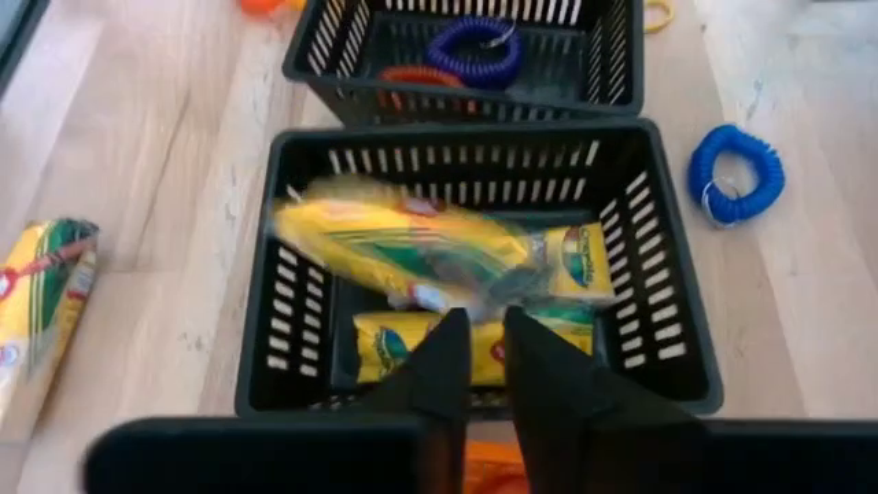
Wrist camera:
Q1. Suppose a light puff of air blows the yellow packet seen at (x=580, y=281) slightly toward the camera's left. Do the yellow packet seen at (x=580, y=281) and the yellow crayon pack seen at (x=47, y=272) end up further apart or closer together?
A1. Closer together.

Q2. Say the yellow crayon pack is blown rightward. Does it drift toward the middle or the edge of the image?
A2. The middle.

